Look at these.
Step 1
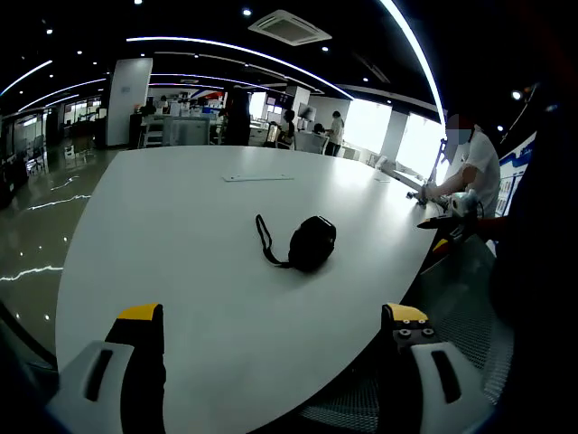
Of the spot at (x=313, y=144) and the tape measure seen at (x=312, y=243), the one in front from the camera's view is the tape measure seen at (x=312, y=243).
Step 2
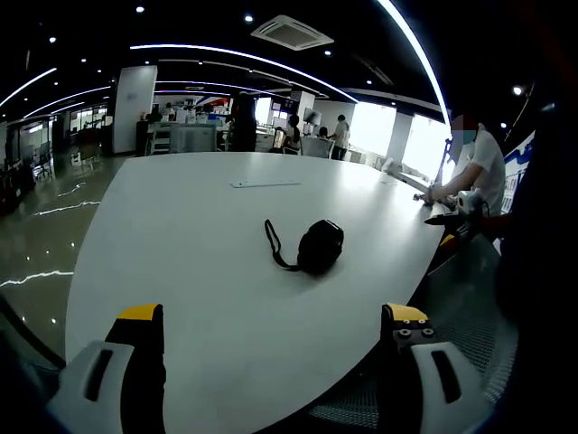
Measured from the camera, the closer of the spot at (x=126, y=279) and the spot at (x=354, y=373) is the spot at (x=354, y=373).
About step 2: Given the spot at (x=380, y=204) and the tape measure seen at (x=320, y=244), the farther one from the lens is the spot at (x=380, y=204).
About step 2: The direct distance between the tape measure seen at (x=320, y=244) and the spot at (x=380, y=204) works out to 0.64 m.
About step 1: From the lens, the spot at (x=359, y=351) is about 0.20 m away.
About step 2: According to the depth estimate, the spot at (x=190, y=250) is 0.32 m from the camera.
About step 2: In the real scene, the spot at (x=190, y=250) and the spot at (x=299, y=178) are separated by 0.65 m, point to point.
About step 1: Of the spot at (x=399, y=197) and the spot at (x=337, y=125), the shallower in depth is the spot at (x=399, y=197).
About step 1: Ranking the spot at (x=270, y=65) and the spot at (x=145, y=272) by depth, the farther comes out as the spot at (x=270, y=65).
